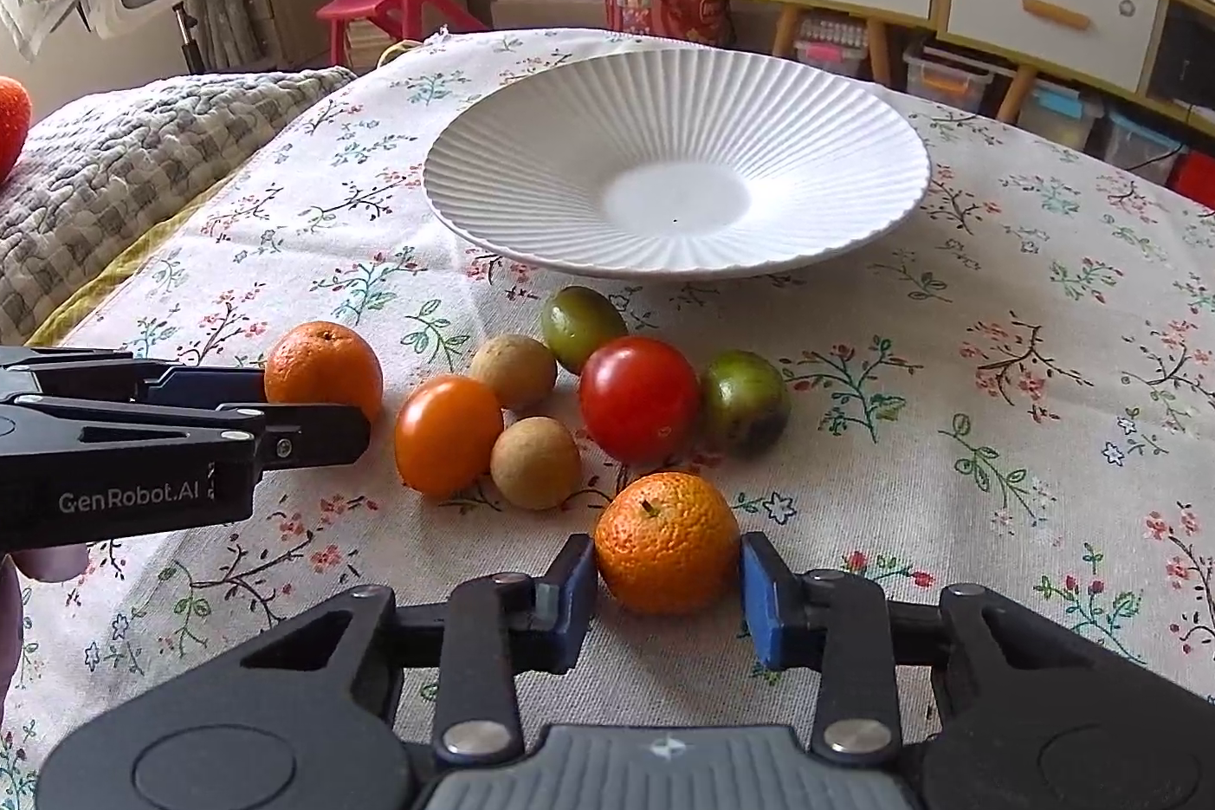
Question: Asked to hand over the left-hand one of the two as seen in the picture, which would you give, the red tomato located at (639, 391) or the orange tomato located at (447, 433)?
Answer: the orange tomato

Question: Moving a pointer leftward across the image, is the small orange located at (668, 531) reached after the orange tomato located at (447, 433)?
Answer: no

